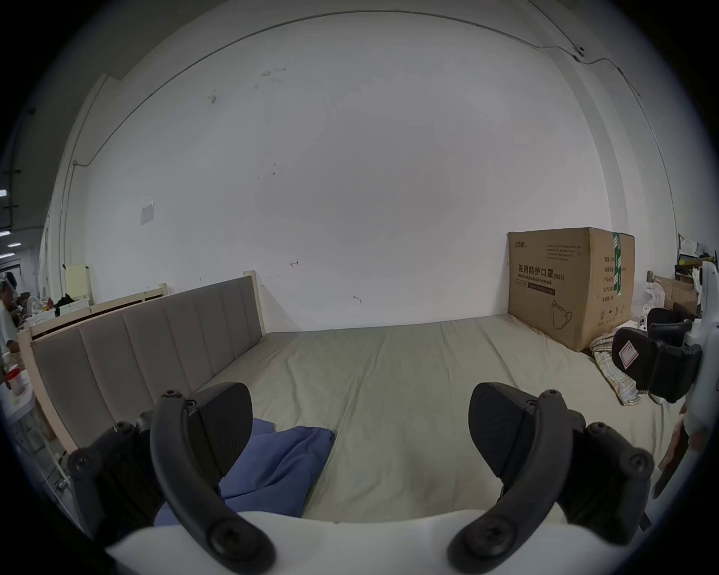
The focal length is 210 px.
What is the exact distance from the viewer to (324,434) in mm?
418

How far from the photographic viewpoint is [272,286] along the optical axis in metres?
1.159

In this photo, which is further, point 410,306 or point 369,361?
point 410,306

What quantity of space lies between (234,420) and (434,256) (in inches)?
44.80

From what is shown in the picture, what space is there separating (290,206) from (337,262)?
417 mm

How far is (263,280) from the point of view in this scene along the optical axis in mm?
1156

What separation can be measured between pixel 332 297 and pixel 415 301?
452 mm

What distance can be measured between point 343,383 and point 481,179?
48.40 inches

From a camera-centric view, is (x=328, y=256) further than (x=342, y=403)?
Yes

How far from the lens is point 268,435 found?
388 millimetres

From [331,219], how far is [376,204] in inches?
9.82

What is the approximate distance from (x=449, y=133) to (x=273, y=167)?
103.7 centimetres

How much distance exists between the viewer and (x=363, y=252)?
1105 millimetres

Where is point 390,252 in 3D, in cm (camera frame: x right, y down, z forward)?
(16.1, -19.1, 109.7)

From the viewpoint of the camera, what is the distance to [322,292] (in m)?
1.153

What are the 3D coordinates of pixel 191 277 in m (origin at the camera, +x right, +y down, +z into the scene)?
(-1.163, -0.074, 1.176)

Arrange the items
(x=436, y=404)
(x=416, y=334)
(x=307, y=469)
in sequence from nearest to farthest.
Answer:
(x=307, y=469), (x=436, y=404), (x=416, y=334)

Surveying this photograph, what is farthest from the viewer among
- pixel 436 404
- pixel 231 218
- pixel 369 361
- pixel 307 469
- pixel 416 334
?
pixel 231 218

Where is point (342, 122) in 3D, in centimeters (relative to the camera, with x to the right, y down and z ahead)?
(-10.1, -94.6, 97.0)

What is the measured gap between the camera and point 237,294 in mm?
937

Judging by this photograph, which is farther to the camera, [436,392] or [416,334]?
[416,334]

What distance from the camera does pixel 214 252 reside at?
114.1 centimetres

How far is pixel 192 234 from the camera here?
112.5 cm
